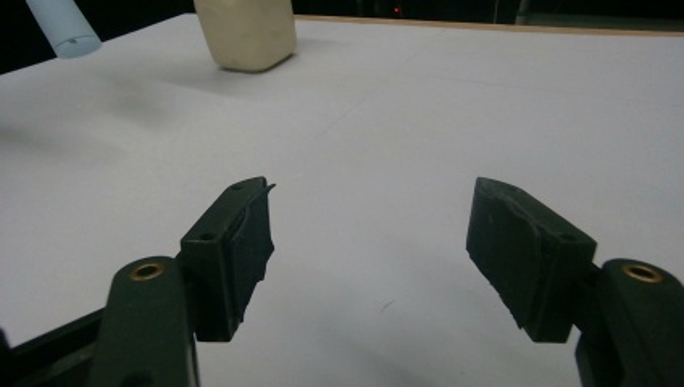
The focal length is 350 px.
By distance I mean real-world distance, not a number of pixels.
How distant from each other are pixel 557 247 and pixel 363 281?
0.100 meters

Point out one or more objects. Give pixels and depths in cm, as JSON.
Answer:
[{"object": "cup", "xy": [246, 31], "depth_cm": 34.3}]

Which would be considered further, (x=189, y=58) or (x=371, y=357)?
(x=189, y=58)

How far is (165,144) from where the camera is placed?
0.278 metres

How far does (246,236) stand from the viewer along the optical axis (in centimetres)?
7.8

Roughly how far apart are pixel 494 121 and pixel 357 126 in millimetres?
99

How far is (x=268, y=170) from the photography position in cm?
23.4

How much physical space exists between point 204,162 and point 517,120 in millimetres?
226

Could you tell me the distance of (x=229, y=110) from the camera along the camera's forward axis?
312 millimetres

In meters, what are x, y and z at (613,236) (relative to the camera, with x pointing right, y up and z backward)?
(0.128, -0.020, -0.163)

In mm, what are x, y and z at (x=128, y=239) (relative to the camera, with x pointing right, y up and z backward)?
(-120, -26, -197)

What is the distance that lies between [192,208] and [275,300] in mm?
91

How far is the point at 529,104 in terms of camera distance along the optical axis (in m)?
0.266

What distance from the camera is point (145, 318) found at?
0.180ft

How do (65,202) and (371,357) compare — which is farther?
(65,202)

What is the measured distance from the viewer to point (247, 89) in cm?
34.5

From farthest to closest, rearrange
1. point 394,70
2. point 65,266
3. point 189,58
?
point 189,58, point 394,70, point 65,266

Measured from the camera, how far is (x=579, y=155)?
212mm
